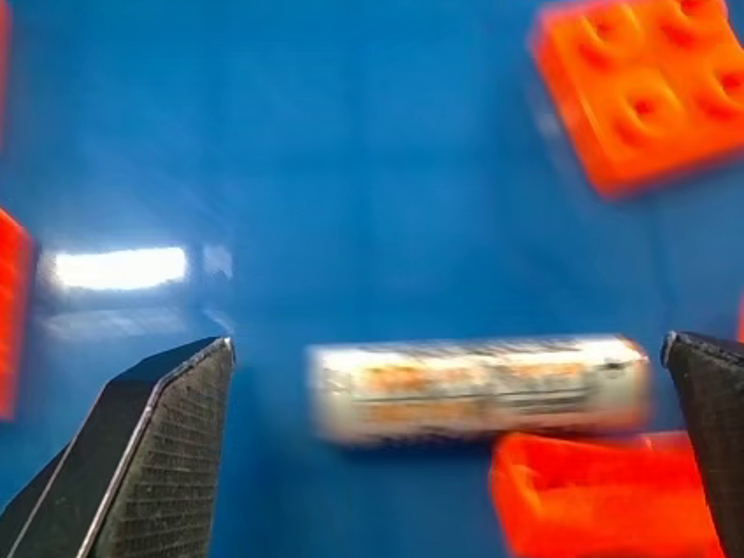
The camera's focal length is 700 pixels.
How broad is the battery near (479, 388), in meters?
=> Something like 0.015 meters.
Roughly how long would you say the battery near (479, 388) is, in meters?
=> Around 0.054 meters long.
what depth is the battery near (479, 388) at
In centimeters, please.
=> That's 10.6 centimeters.
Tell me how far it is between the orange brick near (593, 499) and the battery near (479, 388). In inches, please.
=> Best guess: 0.9 inches.
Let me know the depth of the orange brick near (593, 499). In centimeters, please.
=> I'd say 10.3 centimeters.
